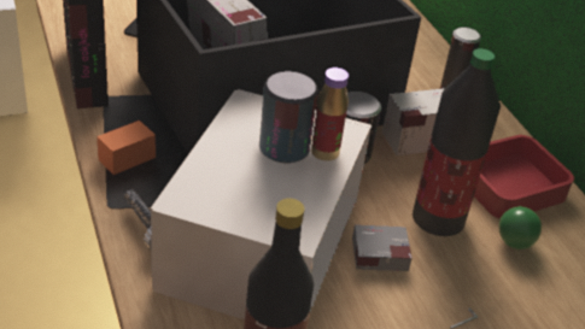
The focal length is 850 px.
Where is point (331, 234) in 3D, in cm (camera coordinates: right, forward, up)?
(5.9, 130.2, -10.8)

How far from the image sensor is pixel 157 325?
3.754 ft

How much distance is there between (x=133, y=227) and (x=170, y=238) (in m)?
0.191

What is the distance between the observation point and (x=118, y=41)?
1.687m

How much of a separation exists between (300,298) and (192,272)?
239mm

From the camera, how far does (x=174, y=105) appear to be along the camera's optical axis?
1.442m

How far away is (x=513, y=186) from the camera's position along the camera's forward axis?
1.446 m

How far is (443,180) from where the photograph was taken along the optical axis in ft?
4.159

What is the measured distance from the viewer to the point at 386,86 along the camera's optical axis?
149.2cm

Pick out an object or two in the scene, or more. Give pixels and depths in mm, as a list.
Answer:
- ball (520,228): 1284 mm
- box (82,0): 1372 mm
- bottle (276,313): 951 mm
- can (460,53): 1578 mm

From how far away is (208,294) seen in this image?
1157 millimetres

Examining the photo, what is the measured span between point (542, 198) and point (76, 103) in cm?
81.2

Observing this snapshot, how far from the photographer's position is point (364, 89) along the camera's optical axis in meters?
1.473

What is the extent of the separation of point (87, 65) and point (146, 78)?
138 mm

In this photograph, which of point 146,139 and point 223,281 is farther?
point 146,139

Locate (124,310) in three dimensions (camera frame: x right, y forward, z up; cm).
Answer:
(-22.7, 116.0, -19.8)
